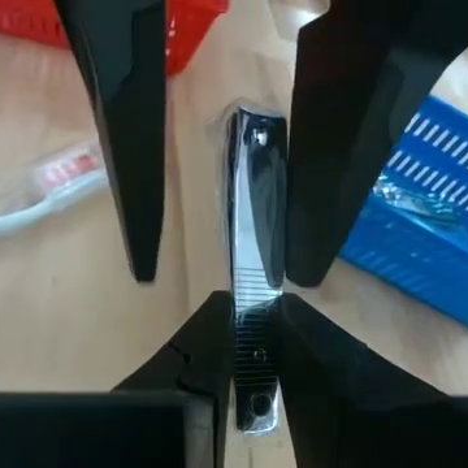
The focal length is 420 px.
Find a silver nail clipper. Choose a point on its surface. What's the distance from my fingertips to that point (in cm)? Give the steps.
Where the fingertips would meet: pixel (262, 306), depth ≈ 10.9 cm
Silver nail clipper: pixel (255, 207), depth ≈ 10.2 cm
Forward = object depth − fingertip depth = 10.2 − 10.9 = -0.7 cm
Right of the fingertips ≈ -0.2 cm
Down from the fingertips ≈ -2.5 cm
Distance = √(forward² + right² + down²) = √((-0.7)² + (-0.2)² + (-2.5)²) = 2.6 cm
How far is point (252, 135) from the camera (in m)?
0.101
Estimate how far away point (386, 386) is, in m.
0.060
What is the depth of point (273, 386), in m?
0.099
